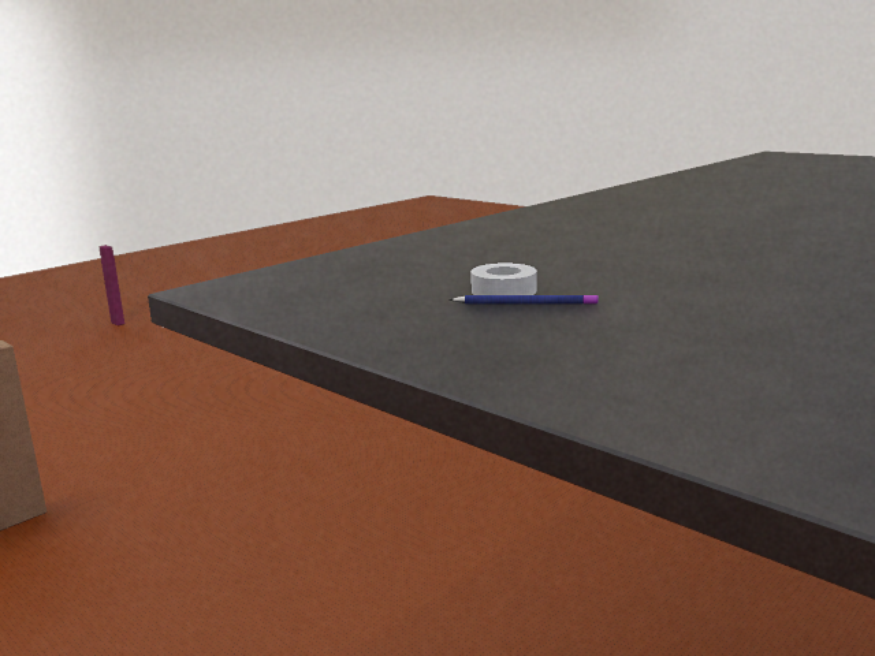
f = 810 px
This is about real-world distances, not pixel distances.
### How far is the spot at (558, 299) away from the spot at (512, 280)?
2 inches

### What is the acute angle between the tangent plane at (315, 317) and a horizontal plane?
0°

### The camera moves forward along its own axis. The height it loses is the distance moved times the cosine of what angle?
72°

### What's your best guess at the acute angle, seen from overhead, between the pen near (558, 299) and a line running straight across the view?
6°

